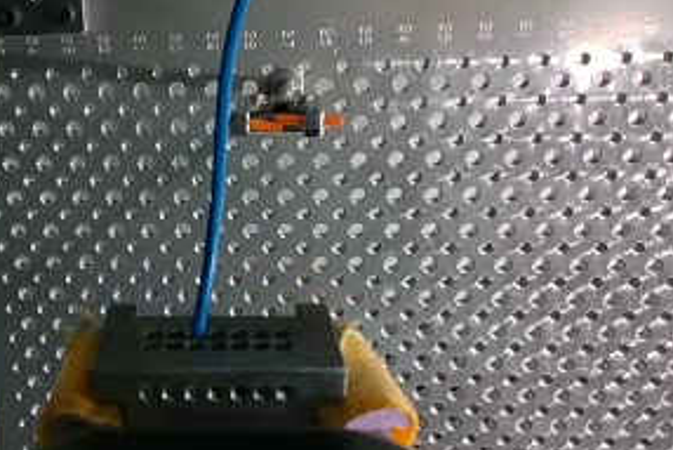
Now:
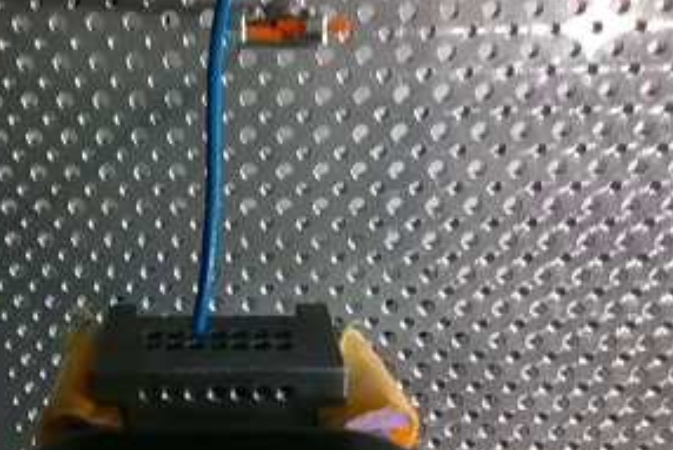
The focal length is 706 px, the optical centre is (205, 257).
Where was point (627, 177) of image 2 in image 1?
[612, 239]
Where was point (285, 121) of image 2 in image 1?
[286, 183]
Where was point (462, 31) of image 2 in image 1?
[453, 102]
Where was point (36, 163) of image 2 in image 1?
[49, 222]
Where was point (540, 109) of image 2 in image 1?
[527, 175]
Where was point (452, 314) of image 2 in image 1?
[448, 368]
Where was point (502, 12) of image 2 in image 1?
[490, 85]
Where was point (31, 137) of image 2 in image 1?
[45, 197]
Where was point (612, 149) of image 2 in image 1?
[598, 213]
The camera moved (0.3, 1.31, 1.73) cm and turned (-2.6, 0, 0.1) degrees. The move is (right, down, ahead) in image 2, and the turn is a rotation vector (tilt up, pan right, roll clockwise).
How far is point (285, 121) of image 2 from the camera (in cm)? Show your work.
In image 1: (286, 183)
Lens distortion: small
Without the rotation = (286, 183) rotated by (2.6, 0, -0.1) degrees = (286, 150)
Parallax in y = 150 - 121 = 29 px
Pixels from centre = 150 - 257 = -107 px
Depth = (focal length * move down - pixels from centre * move ahead) / parallax = (706 * 1.31 - (-107) * 1.73) / 29 = (924.86 - (-185.11)) / 29 = 1109.97 / 29 = 38.3 cm
